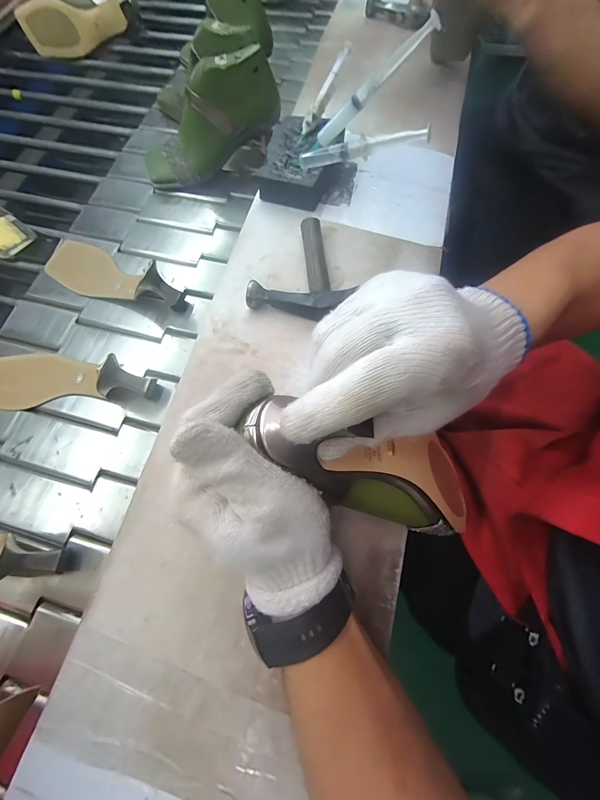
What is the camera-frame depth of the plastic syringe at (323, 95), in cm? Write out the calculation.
Edges: (350, 46), (302, 136)
Physical span across the line of sight: about 12.9 cm
Apparent span = sqrt((350 - 302)^2 + (136 - 46)^2) = 102 px
Focal length: about 320 px
Depth = focal length * physical span / apparent span = 320 * 12.9 / 102 = 40.5 cm
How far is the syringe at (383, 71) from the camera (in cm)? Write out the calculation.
Edges: (438, 15), (312, 150)
Physical span across the line of sight: about 19.8 cm
Apparent span = sqrt((438 - 312)^2 + (150 - 15)^2) = 185 px
Depth = focal length * physical span / apparent span = 320 * 19.8 / 185 = 34.2 cm
